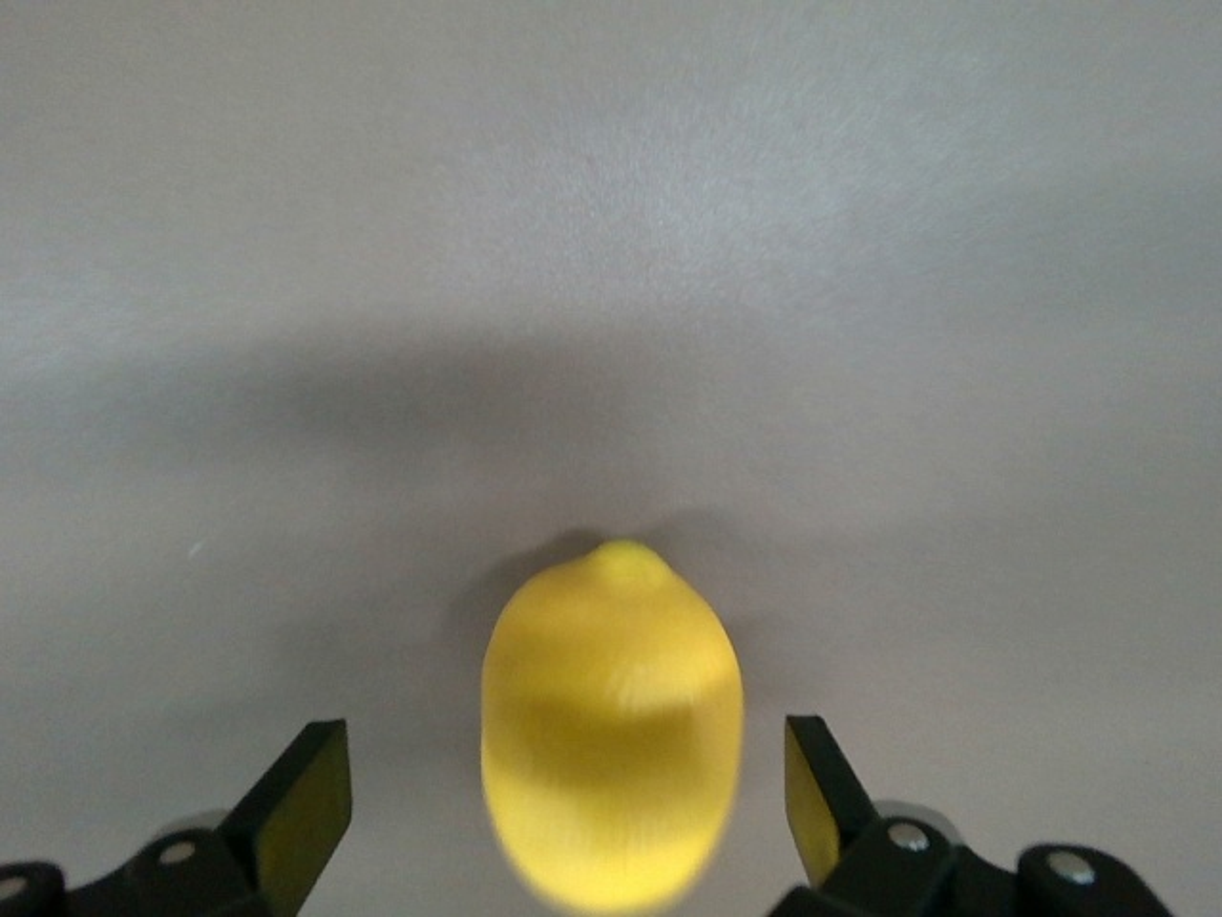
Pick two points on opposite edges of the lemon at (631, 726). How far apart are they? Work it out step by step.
Actual span ≈ 6.2 cm
Endpoints: (482, 726), (741, 726)
Span in the image = 741 − 482 = 259 px
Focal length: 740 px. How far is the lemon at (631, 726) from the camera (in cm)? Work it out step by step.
Depth = focal length × actual span ÷ span in the image = 740 × 6.2 ÷ 259 = 17.7 cm
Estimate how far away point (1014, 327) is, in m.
0.203
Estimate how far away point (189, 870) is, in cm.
9.9
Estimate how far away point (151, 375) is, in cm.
19.8
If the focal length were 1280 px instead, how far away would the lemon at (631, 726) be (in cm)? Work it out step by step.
Depth = focal length × actual span ÷ span in the image = 1280 × 6.2 ÷ 259 = 30.6 cm
